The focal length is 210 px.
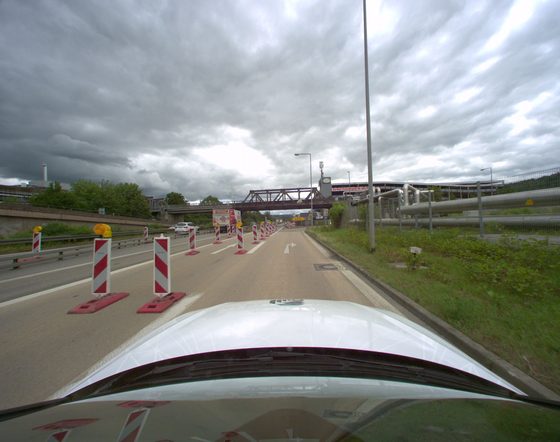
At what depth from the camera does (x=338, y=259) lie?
27.0ft

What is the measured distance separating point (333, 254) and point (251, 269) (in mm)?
4090

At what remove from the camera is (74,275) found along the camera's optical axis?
6.44 meters

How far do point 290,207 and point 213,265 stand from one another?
60.9m

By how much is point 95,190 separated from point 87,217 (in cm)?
2871

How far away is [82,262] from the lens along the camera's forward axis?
8.99 m

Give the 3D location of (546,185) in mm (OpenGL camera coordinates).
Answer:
(8204, 1042, -6543)

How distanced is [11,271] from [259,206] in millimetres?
57362

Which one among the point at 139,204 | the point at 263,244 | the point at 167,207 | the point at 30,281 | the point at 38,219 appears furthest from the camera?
the point at 167,207

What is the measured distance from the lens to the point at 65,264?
8627 mm

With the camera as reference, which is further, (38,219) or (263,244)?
(38,219)

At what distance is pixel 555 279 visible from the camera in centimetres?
406

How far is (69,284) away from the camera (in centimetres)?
540

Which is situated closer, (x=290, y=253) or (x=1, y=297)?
(x=1, y=297)

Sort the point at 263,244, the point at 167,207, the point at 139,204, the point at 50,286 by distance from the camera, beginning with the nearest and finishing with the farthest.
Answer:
the point at 50,286
the point at 263,244
the point at 139,204
the point at 167,207

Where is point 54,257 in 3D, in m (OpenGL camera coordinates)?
(-10.02, -1.64, -9.14)

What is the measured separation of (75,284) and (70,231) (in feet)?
49.2

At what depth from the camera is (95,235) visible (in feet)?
58.1

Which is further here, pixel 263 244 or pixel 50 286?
pixel 263 244

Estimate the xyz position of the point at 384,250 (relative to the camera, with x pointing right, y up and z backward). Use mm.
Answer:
(4239, -1280, -8829)

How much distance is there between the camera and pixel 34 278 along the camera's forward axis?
6.30 meters

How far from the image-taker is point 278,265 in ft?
24.0

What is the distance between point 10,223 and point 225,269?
1184 inches
